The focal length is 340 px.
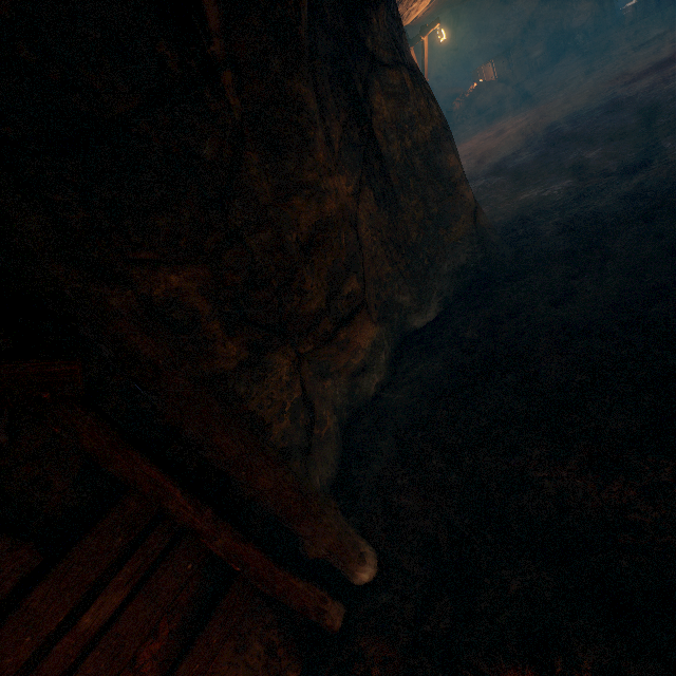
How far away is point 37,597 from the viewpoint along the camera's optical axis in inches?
63.9

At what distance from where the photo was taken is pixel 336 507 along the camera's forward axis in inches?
108

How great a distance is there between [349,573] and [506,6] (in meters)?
28.7

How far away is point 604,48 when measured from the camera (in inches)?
595

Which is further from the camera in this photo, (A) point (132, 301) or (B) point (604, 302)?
(B) point (604, 302)

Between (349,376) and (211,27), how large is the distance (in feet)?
11.5

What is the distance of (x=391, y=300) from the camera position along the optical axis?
502cm

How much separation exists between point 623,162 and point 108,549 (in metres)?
9.01

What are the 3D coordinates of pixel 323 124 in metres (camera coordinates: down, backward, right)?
(-2.28, -3.60, -0.15)

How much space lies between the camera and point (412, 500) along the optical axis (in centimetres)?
327

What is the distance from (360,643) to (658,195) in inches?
262

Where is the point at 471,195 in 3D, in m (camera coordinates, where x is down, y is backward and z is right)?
(-2.33, -5.55, 2.19)

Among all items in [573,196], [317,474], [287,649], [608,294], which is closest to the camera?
[287,649]

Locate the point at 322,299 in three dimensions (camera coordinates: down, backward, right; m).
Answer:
(-0.40, -3.49, -0.16)

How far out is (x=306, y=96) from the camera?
3.04 metres

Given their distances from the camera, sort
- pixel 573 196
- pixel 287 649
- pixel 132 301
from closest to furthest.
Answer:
1. pixel 132 301
2. pixel 287 649
3. pixel 573 196

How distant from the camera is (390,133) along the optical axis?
14.6ft

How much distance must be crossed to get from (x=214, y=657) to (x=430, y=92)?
267 inches

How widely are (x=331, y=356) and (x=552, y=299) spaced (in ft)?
9.79

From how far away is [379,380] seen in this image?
15.4ft

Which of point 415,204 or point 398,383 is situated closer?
point 398,383

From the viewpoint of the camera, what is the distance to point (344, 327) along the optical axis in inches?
156

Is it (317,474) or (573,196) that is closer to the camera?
(317,474)
